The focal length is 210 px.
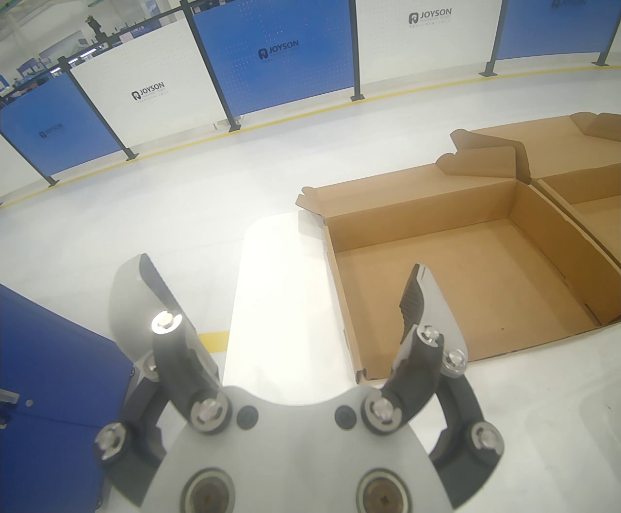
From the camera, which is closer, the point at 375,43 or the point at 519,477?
the point at 519,477

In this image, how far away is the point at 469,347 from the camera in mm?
267

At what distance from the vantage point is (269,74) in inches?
83.53

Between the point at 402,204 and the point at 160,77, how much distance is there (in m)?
2.968

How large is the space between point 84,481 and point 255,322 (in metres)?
0.776

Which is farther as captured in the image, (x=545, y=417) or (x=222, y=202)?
(x=222, y=202)

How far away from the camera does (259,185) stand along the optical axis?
1.769m

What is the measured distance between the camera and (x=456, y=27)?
6.900ft

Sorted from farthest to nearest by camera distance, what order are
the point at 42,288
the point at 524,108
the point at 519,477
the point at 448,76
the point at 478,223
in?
the point at 448,76 > the point at 524,108 > the point at 42,288 > the point at 478,223 > the point at 519,477

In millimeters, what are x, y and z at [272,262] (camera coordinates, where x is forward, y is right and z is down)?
(431, -52, 15)

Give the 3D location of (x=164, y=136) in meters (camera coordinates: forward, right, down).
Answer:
(2.670, -1.652, -1.459)

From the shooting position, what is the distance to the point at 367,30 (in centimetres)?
201.4

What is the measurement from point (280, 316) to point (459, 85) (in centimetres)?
312.4

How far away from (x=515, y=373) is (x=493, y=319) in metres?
0.062

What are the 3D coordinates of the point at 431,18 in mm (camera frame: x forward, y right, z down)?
(2026, 1240, -2211)

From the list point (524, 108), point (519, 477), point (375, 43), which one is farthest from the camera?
point (375, 43)

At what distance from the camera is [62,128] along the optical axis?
8.320 ft

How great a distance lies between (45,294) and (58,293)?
115 mm

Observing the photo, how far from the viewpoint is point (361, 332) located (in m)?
0.304

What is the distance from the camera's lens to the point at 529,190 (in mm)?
332

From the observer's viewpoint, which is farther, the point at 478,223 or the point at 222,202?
the point at 222,202

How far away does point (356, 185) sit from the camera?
1.524 ft

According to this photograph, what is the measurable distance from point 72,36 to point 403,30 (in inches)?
128.67
